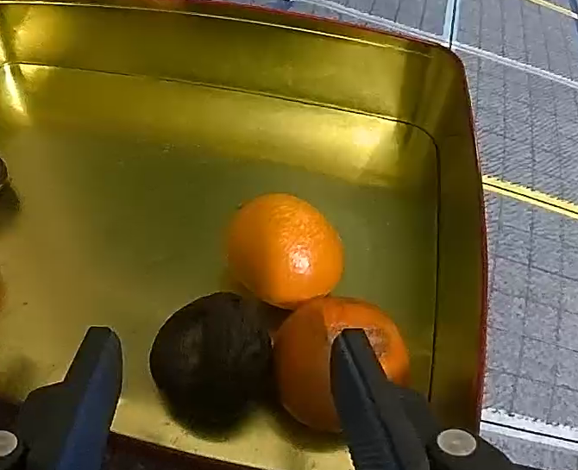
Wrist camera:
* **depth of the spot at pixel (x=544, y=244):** 216 mm.
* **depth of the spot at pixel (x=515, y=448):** 162 mm.
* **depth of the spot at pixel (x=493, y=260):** 208 mm.
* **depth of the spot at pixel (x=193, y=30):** 223 mm.
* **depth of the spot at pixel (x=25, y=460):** 70 mm.
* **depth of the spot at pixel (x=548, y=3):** 351 mm.
